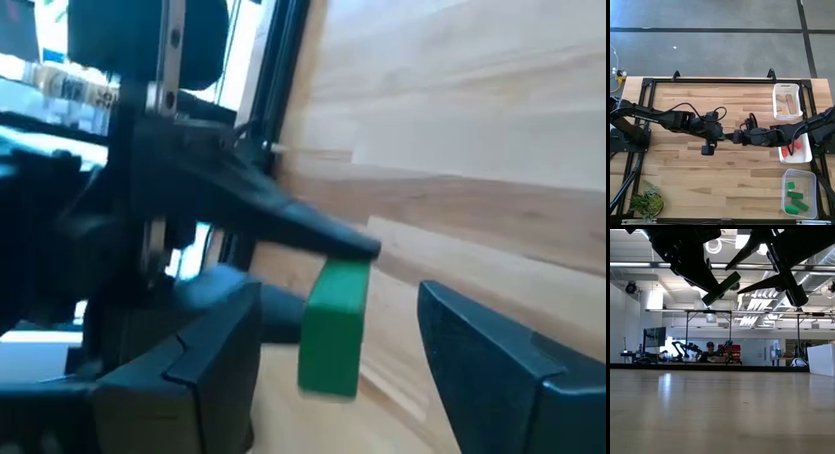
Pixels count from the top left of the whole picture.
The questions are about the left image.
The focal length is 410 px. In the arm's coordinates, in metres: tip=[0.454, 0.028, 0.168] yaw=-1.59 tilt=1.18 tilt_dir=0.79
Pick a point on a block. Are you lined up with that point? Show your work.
Block: pixel (335, 325)
Spot straight below the gripper: (346, 298)
Gap right in the picture ~ 0.000 m
Gap up in the picture ~ -0.007 m
Picture right, in the arm's axes = (cos(yaw), sin(yaw)) = (cos(-1.59), sin(-1.59)) = (-0.019, -1.000)
Picture up, in the arm's axes = (-sin(yaw), cos(yaw)) = (1.000, -0.019)
Move = gap right * picture right + gap up * picture up = 0.000 * (-0.019, -1.000) + (-0.007) * (1.000, -0.019) = (-0.007, 0.000) m
New position = tip + move = (0.454, 0.028) + (-0.007, 0.000) = (0.447, 0.028) m
Length of the move = sqrt((-0.007)**2 + 0.000**2) = 0.007 m
Lined up (within 0.02 m)? 0.007 < 0.02, so yes
